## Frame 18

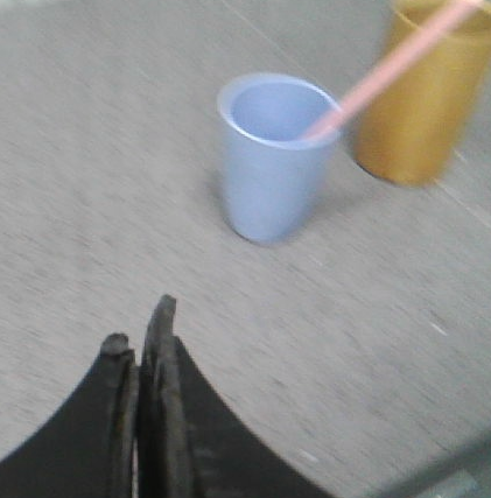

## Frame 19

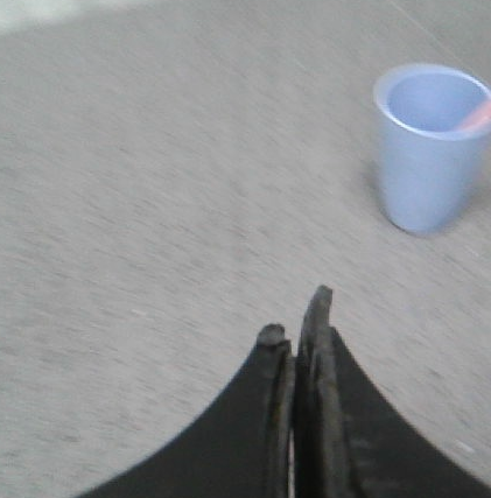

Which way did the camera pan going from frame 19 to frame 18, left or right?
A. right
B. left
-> A.
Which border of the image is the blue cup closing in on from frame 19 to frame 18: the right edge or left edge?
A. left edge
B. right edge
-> A.
